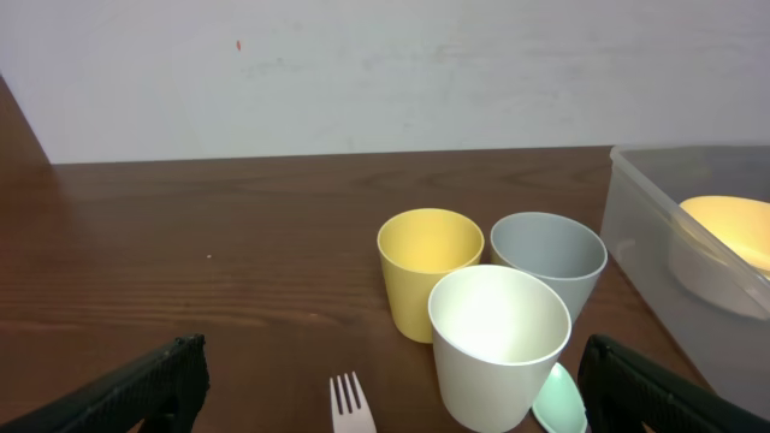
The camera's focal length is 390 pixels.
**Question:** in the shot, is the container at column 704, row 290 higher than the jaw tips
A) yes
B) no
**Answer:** A)

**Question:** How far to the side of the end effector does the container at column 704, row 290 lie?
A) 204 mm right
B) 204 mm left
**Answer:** A)

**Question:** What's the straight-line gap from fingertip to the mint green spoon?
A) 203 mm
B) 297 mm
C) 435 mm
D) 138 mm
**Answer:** A)

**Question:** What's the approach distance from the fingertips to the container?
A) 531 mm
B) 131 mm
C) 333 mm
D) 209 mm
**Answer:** B)

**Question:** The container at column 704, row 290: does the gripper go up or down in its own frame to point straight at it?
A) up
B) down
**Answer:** B)

